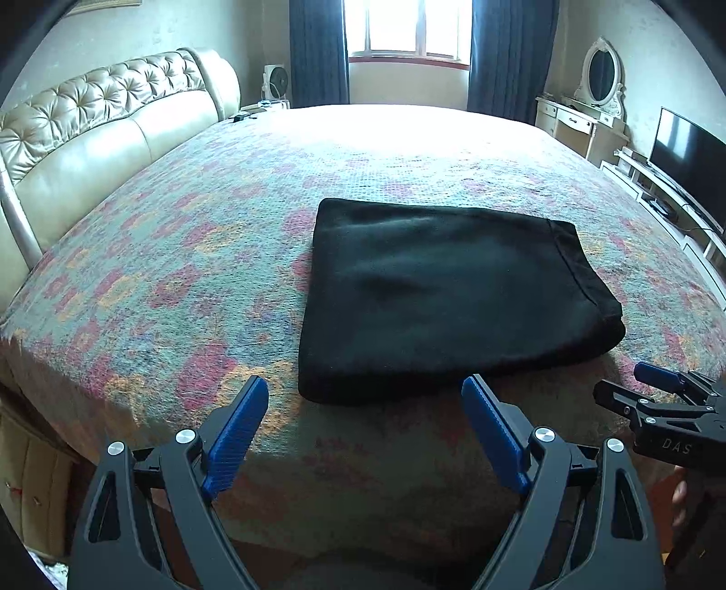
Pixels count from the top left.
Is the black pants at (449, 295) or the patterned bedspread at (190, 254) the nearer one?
the black pants

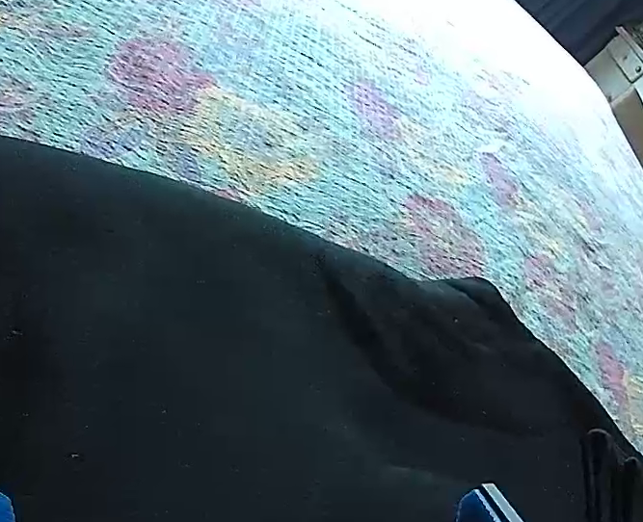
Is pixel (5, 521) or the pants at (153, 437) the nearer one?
pixel (5, 521)

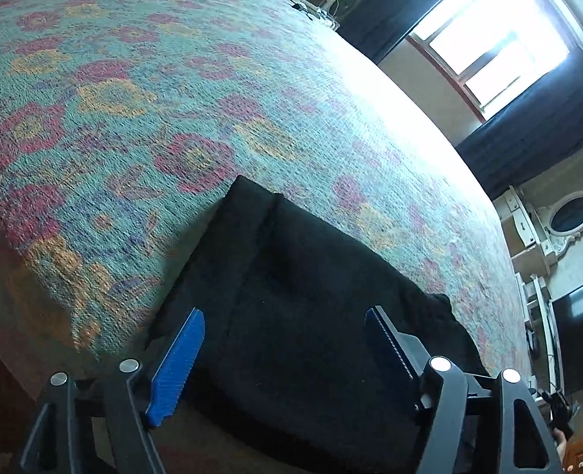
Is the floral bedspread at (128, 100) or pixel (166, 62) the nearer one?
the floral bedspread at (128, 100)

